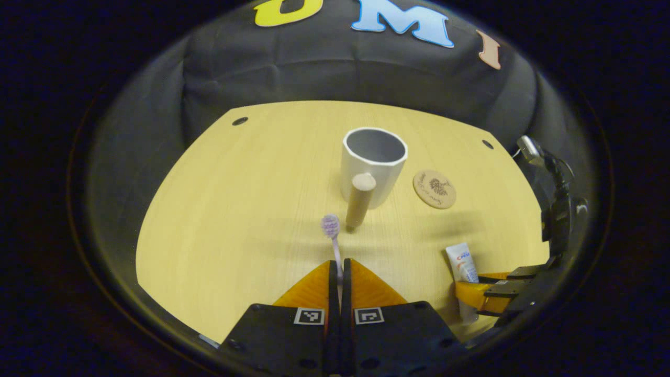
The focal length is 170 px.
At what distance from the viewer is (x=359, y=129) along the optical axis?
211mm

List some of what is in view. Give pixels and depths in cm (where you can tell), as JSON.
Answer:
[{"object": "metal fitting", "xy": [531, 151]}, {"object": "round cork coaster", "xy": [435, 188], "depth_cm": 27.4}, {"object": "white cup", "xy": [372, 166], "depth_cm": 17.4}, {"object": "round wooden table", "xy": [250, 198], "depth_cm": 26.6}, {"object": "pale purple toothbrush", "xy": [333, 238]}, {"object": "black cloth wall", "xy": [335, 78], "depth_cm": 48.6}]

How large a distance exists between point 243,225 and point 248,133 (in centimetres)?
32.3

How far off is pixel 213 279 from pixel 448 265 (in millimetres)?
355

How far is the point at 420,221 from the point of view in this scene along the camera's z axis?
0.238m

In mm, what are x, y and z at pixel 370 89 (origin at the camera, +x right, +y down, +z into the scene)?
(129, -437, 505)

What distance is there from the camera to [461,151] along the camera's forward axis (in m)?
0.354

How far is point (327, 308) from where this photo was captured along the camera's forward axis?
2.69 inches

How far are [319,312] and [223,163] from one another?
396 mm

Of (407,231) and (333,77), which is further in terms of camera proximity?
(333,77)

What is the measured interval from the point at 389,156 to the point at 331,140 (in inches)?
7.24

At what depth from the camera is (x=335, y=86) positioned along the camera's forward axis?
0.510 meters

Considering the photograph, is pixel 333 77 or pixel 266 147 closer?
pixel 266 147

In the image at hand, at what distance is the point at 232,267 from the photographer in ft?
0.611

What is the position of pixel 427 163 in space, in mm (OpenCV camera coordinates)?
(199, -72, 321)

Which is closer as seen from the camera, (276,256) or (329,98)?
(276,256)

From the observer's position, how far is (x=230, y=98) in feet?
1.793

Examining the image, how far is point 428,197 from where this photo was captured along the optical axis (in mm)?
262
